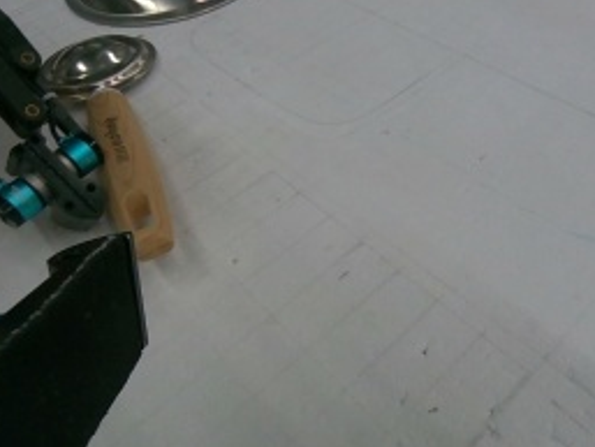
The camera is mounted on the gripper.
camera to the point at column 258, row 248 longer than camera to the point at column 165, row 33?
no
Between the point at column 165, row 33 and the point at column 332, row 160, how far is it in cm?
16.3
Estimate the camera's range to the point at column 487, row 346. In cm, please.
16.8
